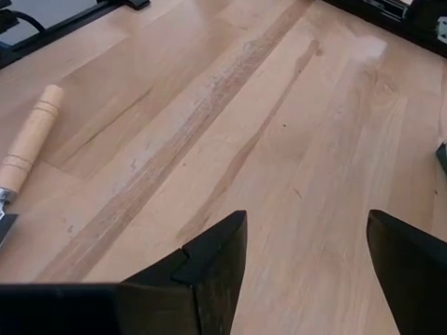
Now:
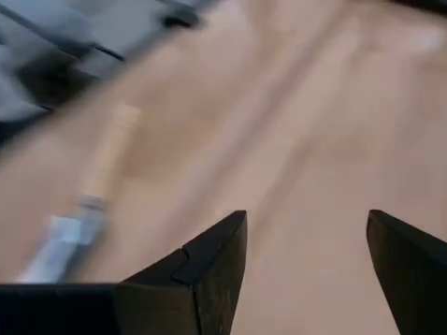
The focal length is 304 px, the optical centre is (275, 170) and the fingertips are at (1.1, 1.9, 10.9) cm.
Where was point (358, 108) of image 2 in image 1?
[302, 109]
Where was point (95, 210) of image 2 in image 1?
[10, 204]
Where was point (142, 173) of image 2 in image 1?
[66, 163]
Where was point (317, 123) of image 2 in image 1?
[263, 122]
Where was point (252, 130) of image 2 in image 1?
[196, 124]
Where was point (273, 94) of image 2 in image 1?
[220, 88]
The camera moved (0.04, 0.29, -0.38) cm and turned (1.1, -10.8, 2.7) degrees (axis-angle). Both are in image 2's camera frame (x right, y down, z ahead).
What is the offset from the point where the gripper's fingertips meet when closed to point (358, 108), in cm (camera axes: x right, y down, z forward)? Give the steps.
Match in image 1: (302, 109)
Lens distortion: small
With the camera's turn undone = (302, 109) rotated by (-1.1, 10.8, -2.7) degrees = (358, 110)
Parallax in y = 110 - 108 = 2 px, too small to triangulate
Depth ~ 33.1 cm
Right of the camera ~ 9.0 cm
Down from the camera ~ -6.9 cm
From the fingertips = (right, down, depth) - fingertips = (9.0, -6.9, 33.1) - (1.1, 1.9, 10.9) = (7.9, -8.8, 22.2) cm
Between the fingers? no
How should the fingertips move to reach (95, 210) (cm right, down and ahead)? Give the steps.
Match in image 1: (10, 204)
Lens distortion: small
With the camera's turn undone = (10, 204) rotated by (-1.1, 10.8, -2.7) degrees = (99, 215)
Parallax in y = 215 - 210 = 5 px, too small to triangulate
Depth ~ 23.8 cm
Right of the camera ~ -14.3 cm
Down from the camera ~ 3.1 cm
From the fingertips = (right, down, depth) - fingertips = (-14.3, 3.1, 23.8) - (1.1, 1.9, 10.9) = (-15.4, 1.2, 12.9) cm
Between the fingers? no
